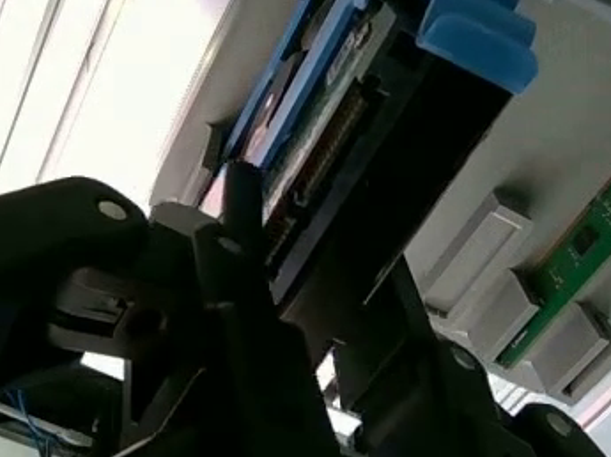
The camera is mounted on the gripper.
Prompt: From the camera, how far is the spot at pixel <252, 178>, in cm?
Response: 14 cm

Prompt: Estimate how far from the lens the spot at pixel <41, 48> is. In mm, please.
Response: 258 mm

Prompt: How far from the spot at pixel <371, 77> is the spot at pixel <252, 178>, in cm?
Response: 4 cm

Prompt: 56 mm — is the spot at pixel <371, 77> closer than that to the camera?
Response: No

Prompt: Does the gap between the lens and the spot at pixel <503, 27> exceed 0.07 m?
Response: Yes

